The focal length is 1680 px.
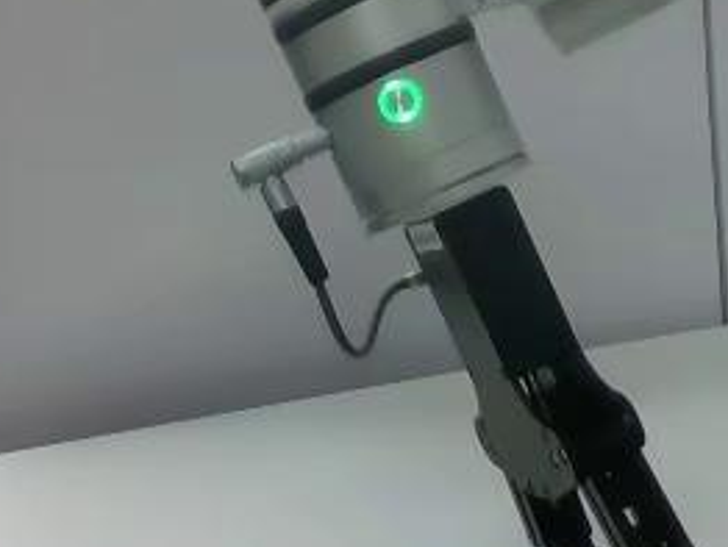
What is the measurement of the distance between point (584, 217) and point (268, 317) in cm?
17.3

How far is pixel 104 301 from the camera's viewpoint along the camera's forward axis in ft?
2.81

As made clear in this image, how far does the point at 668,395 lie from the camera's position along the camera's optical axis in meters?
0.79

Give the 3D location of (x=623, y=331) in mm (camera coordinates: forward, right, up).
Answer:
(895, 139, -31)

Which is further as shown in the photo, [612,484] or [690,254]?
[690,254]

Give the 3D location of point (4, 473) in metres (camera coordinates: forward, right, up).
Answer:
(0.806, -0.169, -0.094)

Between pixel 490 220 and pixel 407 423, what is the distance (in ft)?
0.92

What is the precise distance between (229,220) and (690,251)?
0.24m

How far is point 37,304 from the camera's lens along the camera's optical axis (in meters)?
0.85

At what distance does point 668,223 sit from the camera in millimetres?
880

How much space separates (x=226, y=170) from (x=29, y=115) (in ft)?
0.32

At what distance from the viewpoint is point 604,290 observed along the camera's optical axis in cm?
88.7

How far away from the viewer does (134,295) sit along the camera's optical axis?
85.8 cm

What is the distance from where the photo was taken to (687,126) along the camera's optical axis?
2.836 feet

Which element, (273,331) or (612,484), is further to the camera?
(273,331)

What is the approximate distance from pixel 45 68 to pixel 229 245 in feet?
0.41

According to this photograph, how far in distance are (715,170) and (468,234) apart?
1.223ft

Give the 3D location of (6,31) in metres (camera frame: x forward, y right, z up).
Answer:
(0.810, -0.168, 0.114)

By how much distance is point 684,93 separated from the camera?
0.86 m

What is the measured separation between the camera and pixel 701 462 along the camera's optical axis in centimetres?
71.4
